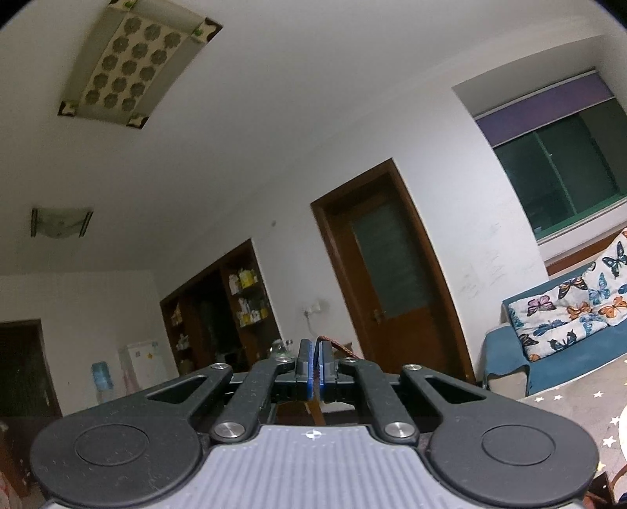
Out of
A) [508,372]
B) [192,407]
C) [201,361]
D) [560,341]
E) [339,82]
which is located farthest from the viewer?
[201,361]

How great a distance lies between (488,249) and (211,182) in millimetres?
2521

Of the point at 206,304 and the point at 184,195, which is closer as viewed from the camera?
the point at 184,195

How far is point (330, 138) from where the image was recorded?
2477mm

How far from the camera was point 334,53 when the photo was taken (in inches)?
61.81

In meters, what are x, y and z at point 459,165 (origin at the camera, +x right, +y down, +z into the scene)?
(1.105, -0.842, 1.904)

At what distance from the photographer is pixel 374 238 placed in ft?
8.47

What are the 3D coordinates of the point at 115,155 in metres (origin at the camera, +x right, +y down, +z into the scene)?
(-1.523, -0.926, 1.702)

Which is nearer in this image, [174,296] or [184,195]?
[184,195]

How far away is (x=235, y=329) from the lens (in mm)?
3893

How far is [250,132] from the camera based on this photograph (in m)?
2.17

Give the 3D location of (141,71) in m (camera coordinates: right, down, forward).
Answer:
(-0.989, -1.170, 1.132)

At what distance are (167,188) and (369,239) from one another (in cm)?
197.6

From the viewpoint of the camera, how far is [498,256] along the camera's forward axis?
1.80 meters

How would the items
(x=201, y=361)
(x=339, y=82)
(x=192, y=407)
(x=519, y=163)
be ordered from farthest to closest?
(x=201, y=361)
(x=519, y=163)
(x=339, y=82)
(x=192, y=407)

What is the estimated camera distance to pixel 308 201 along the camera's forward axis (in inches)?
104.43

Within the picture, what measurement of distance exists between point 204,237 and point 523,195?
363.1 cm

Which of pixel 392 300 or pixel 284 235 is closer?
pixel 392 300

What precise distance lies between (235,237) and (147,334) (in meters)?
2.13

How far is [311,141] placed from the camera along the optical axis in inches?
101.10

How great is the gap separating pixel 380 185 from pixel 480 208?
0.89 metres

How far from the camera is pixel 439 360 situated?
2.25 m

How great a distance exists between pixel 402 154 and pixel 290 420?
2.81 m
